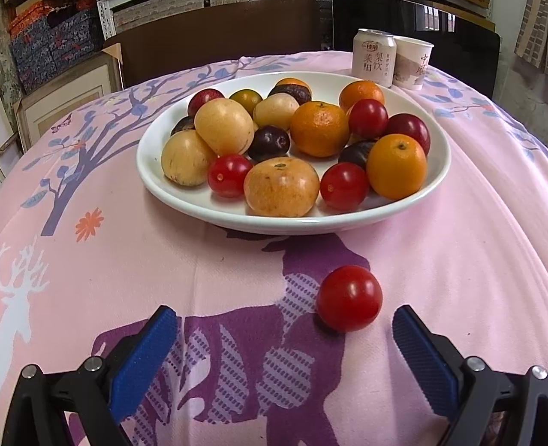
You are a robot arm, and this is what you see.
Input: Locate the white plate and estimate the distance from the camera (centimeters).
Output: column 288, row 224, 11.8 centimeters
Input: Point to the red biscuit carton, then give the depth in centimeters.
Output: Not in view.
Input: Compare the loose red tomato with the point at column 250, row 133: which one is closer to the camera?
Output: The loose red tomato.
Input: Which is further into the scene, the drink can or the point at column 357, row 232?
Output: The drink can.
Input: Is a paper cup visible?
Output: Yes.
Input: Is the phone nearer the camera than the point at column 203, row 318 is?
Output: No phone in view.
